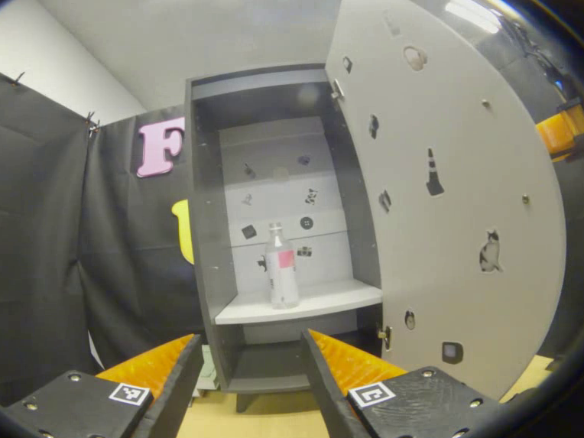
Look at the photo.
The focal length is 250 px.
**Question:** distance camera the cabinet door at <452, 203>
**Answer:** 23.7 cm

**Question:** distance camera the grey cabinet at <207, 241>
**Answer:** 50.5 cm

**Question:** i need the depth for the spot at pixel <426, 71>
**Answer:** 20.2 cm

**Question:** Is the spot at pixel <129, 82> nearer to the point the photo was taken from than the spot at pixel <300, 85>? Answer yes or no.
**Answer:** no

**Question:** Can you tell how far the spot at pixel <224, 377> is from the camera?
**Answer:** 41.7 cm

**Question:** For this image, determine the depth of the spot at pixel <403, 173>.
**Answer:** 33.6 cm

